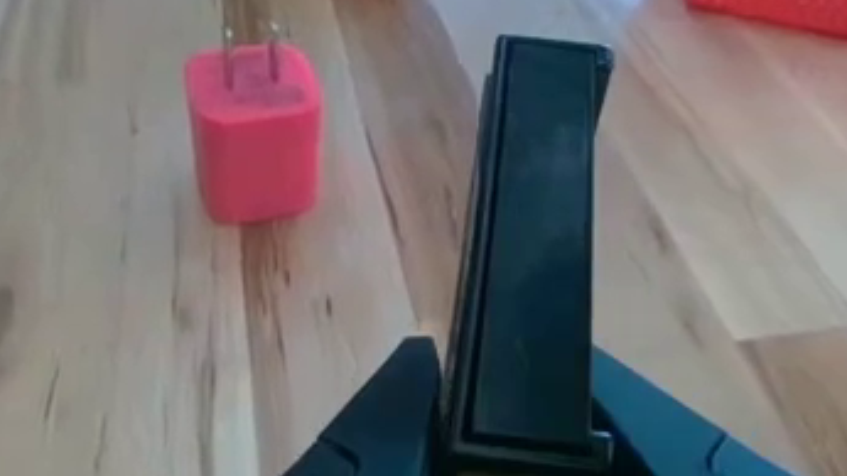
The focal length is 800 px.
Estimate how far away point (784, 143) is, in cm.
29.7
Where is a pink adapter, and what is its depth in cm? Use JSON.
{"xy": [251, 84], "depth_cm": 21.6}
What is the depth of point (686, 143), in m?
0.289
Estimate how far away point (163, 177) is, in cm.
24.1
